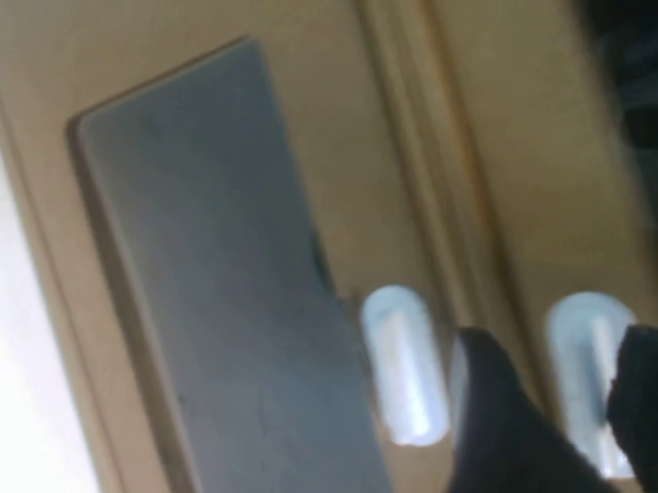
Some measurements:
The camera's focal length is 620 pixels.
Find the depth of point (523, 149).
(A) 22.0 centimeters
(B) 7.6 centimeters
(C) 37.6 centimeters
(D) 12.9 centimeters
D

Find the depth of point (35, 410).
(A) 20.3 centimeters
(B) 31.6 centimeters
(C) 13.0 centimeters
A

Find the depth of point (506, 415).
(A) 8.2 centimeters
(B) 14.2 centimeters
A

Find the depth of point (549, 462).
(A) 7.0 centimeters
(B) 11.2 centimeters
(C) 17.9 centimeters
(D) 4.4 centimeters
A

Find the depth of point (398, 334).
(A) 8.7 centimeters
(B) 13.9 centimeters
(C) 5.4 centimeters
B

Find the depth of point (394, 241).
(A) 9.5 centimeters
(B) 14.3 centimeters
B

